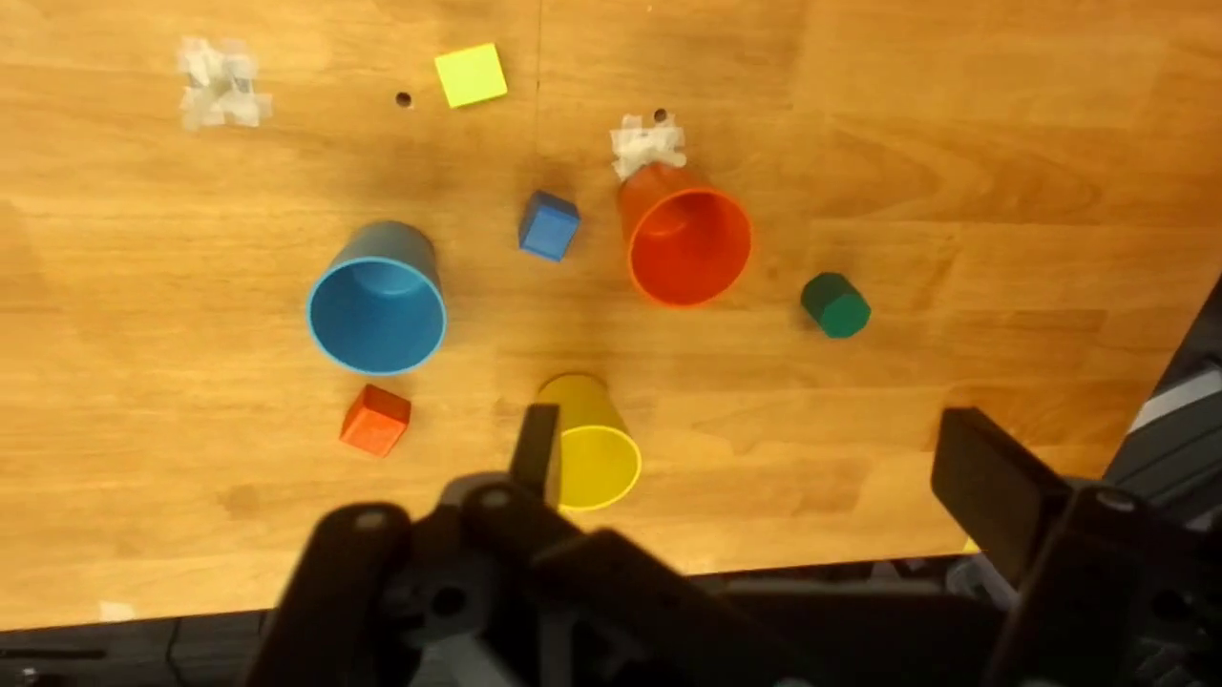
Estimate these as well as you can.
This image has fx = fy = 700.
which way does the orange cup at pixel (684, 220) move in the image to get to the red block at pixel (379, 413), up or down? down
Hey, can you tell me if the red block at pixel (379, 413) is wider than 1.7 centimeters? yes
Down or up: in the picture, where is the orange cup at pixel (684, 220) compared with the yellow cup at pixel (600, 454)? up
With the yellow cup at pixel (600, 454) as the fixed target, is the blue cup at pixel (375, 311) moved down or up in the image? down
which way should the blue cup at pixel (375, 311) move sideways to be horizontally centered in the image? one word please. right
